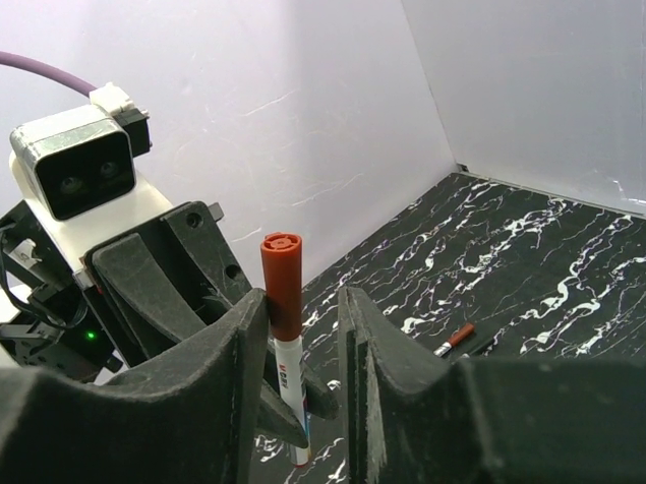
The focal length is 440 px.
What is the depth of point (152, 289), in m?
0.197
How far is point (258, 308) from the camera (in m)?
0.124
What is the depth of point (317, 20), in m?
0.758
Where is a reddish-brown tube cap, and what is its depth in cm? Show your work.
Location: (284, 244)
Endpoints: (265, 287), (301, 286)
Apparent size = sqrt((301 - 265)^2 + (287 - 286)^2) = 36 px
Physical size ≈ 1.1 cm
Depth = focal length * physical size / apparent size = 440 * 1.1 / 36 = 13.4 cm
